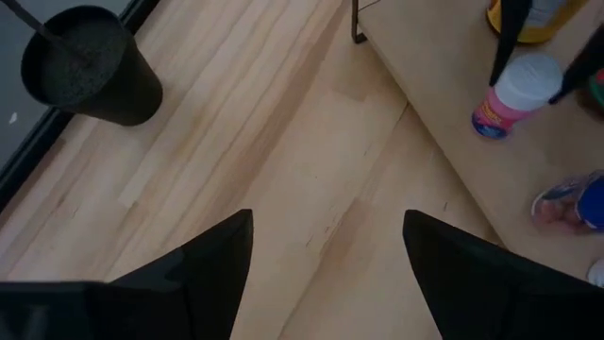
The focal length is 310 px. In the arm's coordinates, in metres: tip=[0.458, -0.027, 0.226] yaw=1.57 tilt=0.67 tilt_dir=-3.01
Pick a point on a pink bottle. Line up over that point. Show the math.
Pink bottle: pixel (529, 83)
Going straight down, the gripper lands at: (337, 258)
Error right in the image ≈ 0.145 m
Error up in the image ≈ 0.115 m
Image right, in the arm's axes = (cos(yaw), sin(yaw)) = (cos(1.57), sin(1.57)) = (0.001, 1.000)
Image up, in the arm's axes = (-sin(yaw), cos(yaw)) = (-1.000, 0.001)
Move = error right × image right + error up × image up = 0.145 × (0.001, 1.000) + 0.115 × (-1.000, 0.001) = (-0.115, 0.145) m
Goal = tip + move = (0.458, -0.027) + (-0.115, 0.145) = (0.343, 0.118) m
Distance to move = √((-0.115)² + 0.145²) = 0.185 m
Lined up before moving (within 0.02 m)? 0.185 ≥ 0.02, so no
